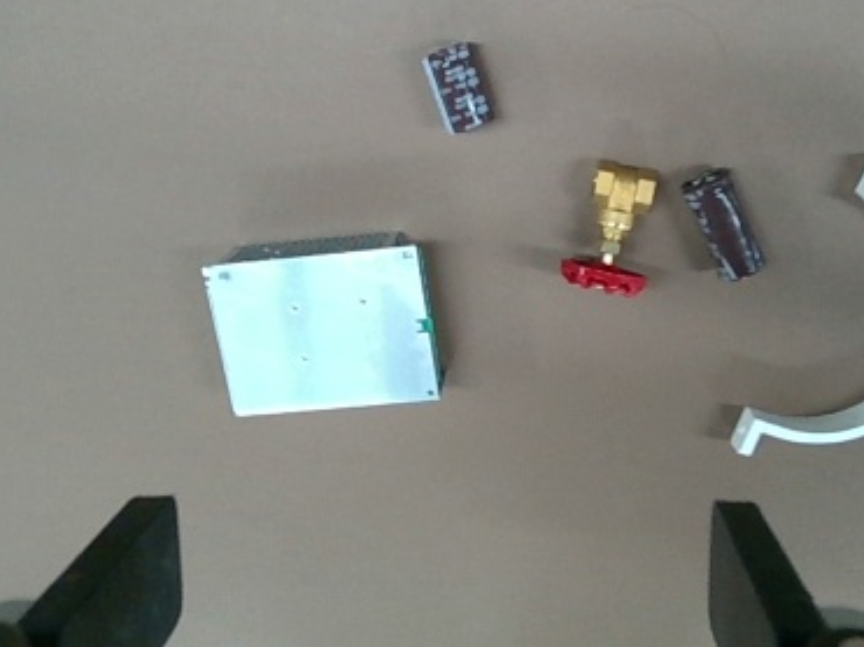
Shift needed to aim at the dark cylindrical capacitor, excluding any forward motion (millimeters)?
129 mm right, then 43 mm up
The dark cylindrical capacitor — how far ahead of the fingertips along the approach axis (millimeters)?
360 mm
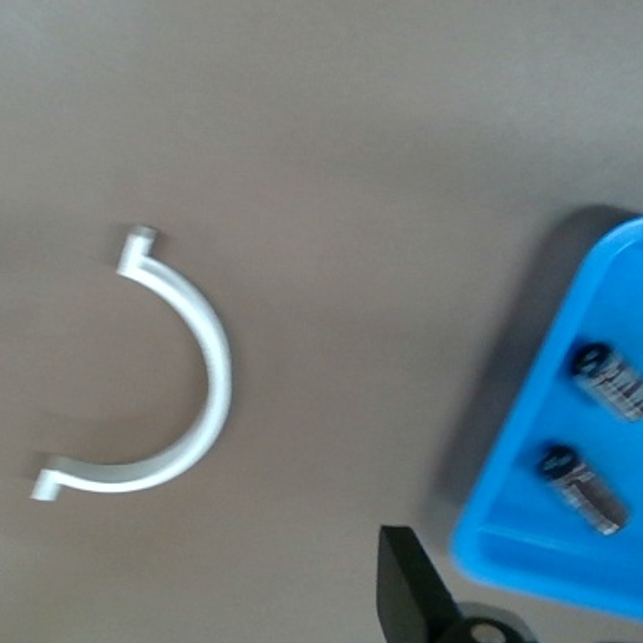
Shift needed to aim at the dark cylindrical capacitor at <603, 373>, excluding any forward motion (millimeters)?
235 mm right, then 7 mm up
The dark cylindrical capacitor at <603, 373> — how far ahead of the fingertips along the approach axis (millimeters)?
224 mm
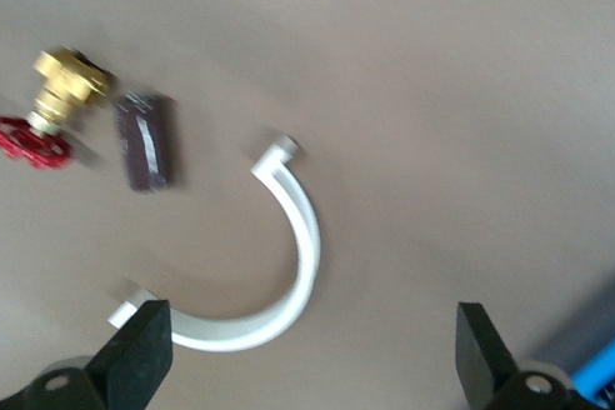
Shift needed to aim at the dark capacitor, excluding any forward motion (millimeters)?
120 mm left, then 69 mm up
The dark capacitor — how far ahead of the fingertips along the approach axis (millimeters)?
153 mm
